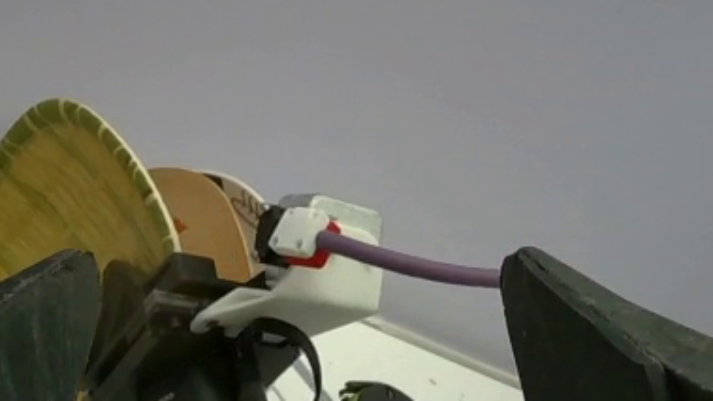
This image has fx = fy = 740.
- If the end effector travels 38cm straight along where it's pointed, does it stop short of the tan plate at (63, 183)?
- no
- What's the lateral misalignment of the tan plate at (63, 183) relative to the jaws?
- From here, 14.3cm to the left.
